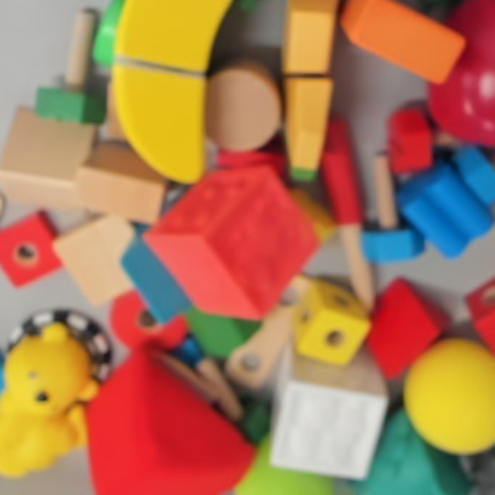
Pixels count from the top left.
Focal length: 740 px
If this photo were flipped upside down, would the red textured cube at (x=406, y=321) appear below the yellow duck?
Yes
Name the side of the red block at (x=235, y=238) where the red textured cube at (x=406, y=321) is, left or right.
Right
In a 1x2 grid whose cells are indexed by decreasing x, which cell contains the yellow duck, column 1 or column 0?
Column 1
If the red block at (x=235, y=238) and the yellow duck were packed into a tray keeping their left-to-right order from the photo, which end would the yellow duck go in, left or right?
Left
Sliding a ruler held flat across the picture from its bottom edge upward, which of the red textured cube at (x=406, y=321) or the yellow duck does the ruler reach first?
The yellow duck
